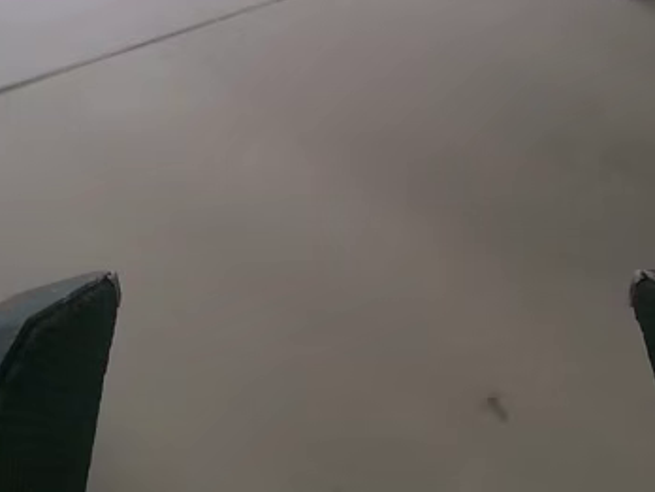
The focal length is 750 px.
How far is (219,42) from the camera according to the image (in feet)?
1.017

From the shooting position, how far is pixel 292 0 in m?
0.351

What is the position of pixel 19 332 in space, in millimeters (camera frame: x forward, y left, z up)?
(72, 30, -9)

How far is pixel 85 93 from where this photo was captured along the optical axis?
268 millimetres

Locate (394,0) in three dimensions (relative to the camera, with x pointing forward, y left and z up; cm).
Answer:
(36.7, -3.3, 12.1)

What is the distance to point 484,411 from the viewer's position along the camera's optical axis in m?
0.176

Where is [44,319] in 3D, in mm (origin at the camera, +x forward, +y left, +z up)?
(76, 30, -8)

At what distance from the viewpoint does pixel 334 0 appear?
1.172 feet

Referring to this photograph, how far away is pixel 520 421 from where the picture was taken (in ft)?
0.566

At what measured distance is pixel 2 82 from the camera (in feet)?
0.879

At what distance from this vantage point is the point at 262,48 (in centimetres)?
31.2

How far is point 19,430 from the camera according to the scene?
6.7 centimetres
